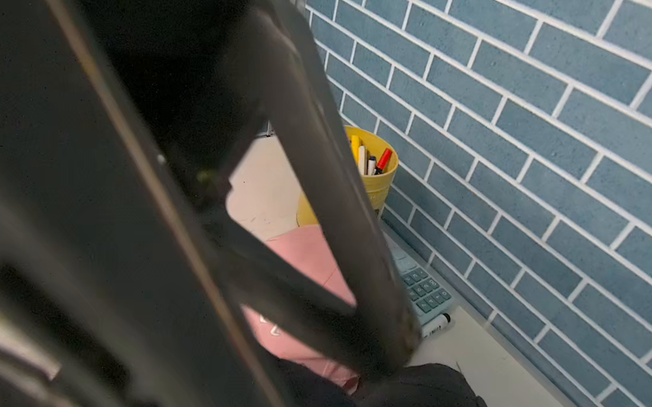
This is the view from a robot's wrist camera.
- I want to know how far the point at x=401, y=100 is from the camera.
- 61.1 cm
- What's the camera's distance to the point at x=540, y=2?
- 43.1 cm
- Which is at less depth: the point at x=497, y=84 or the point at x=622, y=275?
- the point at x=622, y=275
